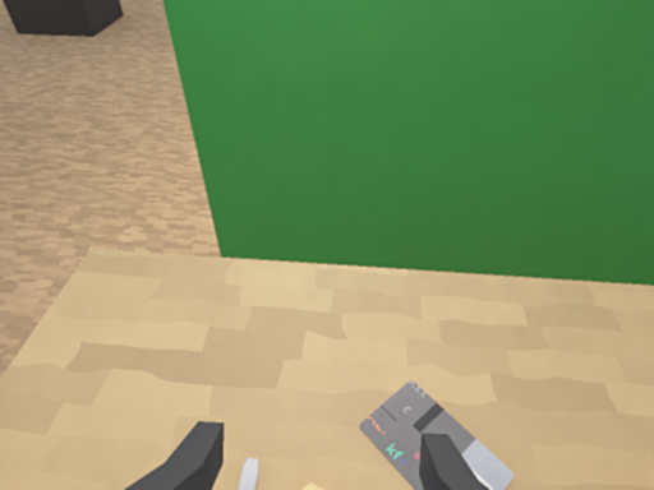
Horizontally speaking, is the plug right of the tool tip? No.
Tell me how the hand must move, in its own frame, to be at point (184, 296). 124 millimetres left, 5 millimetres up and 230 millimetres forward.
the card or point (282, 476) closer to fingers Point (282, 476).
hmm, point (585, 443)... left of my hand or right? Right.
Tell me the distance from the viewpoint to the plug. 265 millimetres.
How far does the hand need to go straight ahead to be even with point (585, 443)? 140 millimetres.
